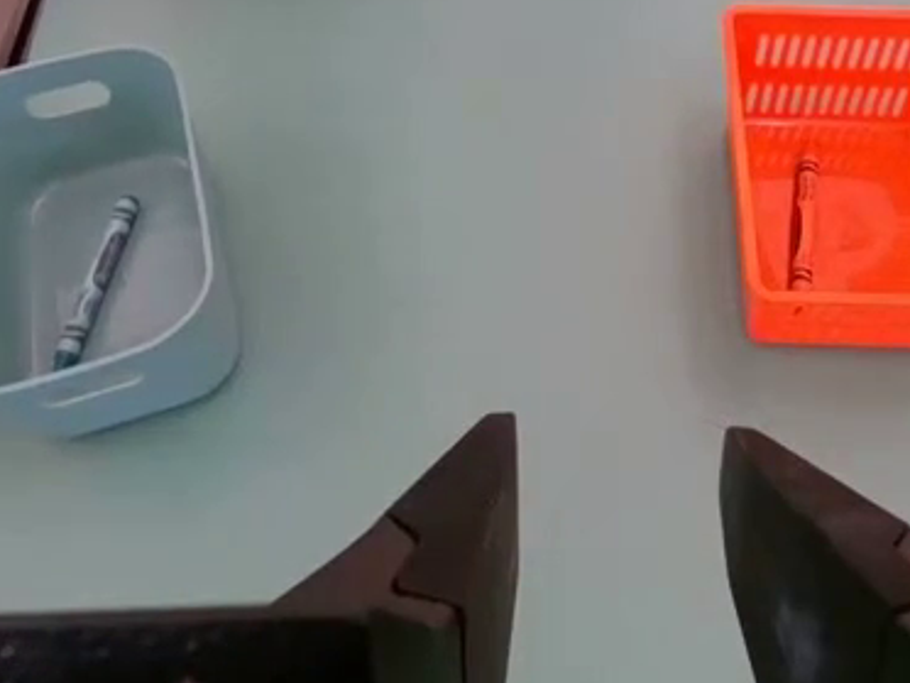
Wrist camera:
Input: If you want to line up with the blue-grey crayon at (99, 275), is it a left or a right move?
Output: Left.
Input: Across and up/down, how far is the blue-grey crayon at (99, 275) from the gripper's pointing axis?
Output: Left 20.6 centimeters, then down 4.3 centimeters.
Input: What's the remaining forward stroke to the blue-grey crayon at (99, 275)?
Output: 23.0 centimeters.
